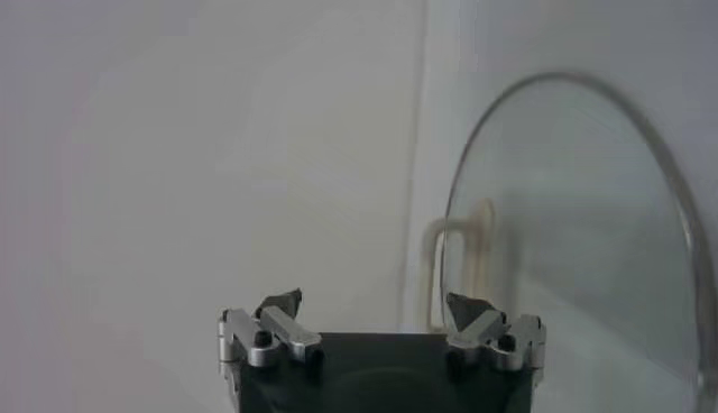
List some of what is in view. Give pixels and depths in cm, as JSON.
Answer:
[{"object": "cover", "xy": [560, 226], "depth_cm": 21.1}]

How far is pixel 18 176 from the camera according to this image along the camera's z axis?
0.50 metres

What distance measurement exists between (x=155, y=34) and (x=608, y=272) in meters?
0.57

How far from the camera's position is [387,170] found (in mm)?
563

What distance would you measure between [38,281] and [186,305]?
20.9 cm

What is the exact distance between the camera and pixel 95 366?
0.57 metres

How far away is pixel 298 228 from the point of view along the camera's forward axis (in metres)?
0.57

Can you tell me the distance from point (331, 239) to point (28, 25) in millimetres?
487

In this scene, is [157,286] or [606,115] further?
[157,286]

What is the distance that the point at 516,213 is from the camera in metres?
0.26

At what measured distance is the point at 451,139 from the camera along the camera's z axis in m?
0.39

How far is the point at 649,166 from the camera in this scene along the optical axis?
0.507 ft

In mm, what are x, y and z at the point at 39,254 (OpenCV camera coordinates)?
(-464, 66, 527)

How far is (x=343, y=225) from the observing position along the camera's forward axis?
571mm

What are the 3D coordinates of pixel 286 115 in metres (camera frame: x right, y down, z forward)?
(-0.108, -0.135, 0.535)

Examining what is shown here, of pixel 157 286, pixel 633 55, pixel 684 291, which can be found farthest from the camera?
pixel 157 286

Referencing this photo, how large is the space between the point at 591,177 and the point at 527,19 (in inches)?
5.05
